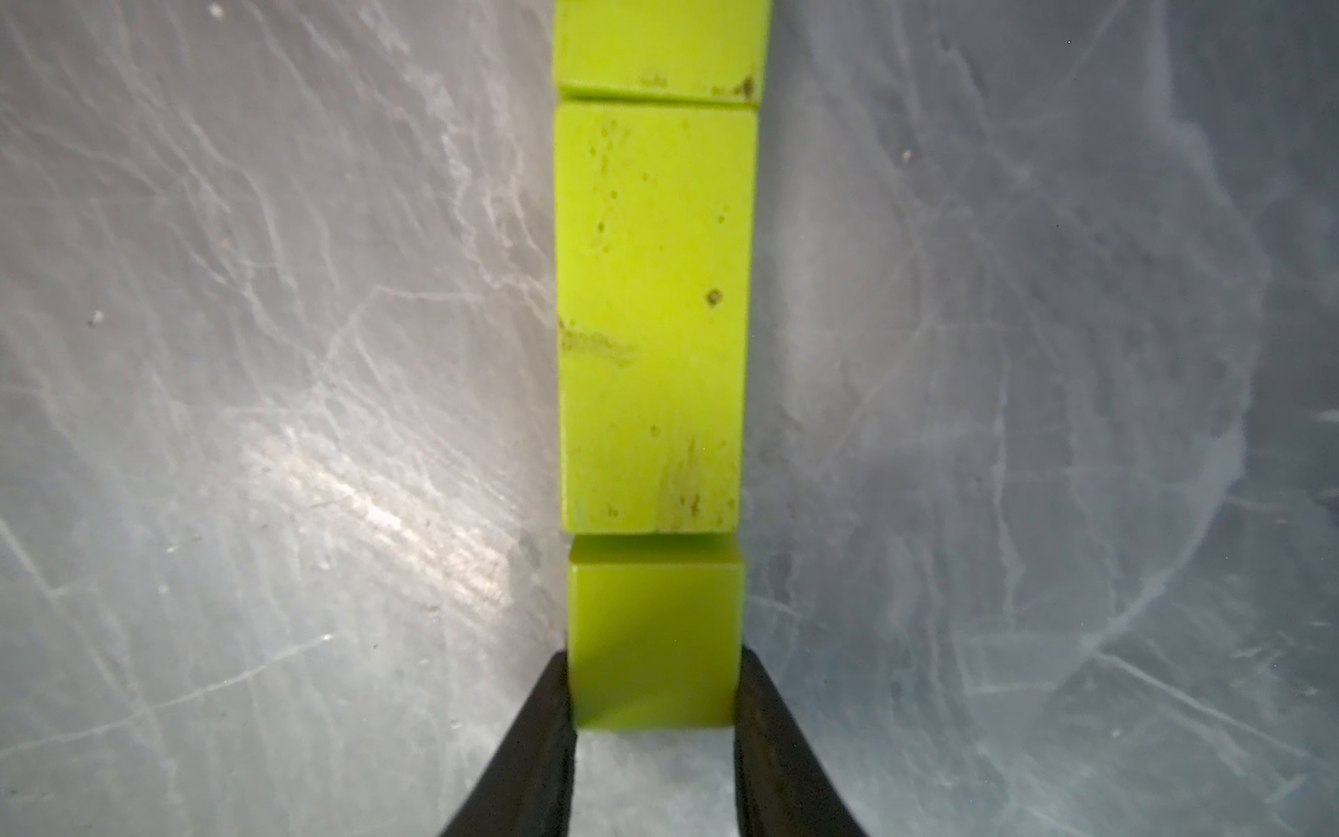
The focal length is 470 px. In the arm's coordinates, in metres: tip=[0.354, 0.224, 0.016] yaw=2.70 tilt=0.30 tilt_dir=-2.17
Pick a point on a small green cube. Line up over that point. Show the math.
Small green cube: pixel (657, 638)
Going straight down, the gripper lands at: (658, 676)
Offset right in the image: about 0.000 m
Offset up in the image: about 0.017 m
Image right, in the arm's axes = (cos(yaw), sin(yaw)) = (cos(2.70), sin(2.70)) = (-0.904, 0.427)
Image up, in the arm's axes = (-sin(yaw), cos(yaw)) = (-0.427, -0.904)
Move = offset right * image right + offset up * image up = 0.000 * (-0.904, 0.427) + 0.017 * (-0.427, -0.904) = (-0.007, -0.015) m
Goal = tip + move = (0.354, 0.224) + (-0.007, -0.015) = (0.347, 0.209) m
Length of the move = sqrt((-0.007)^2 + (-0.015)^2) = 0.017 m
Lined up to begin with (within 0.02 m)? 0.017 < 0.02, so yes
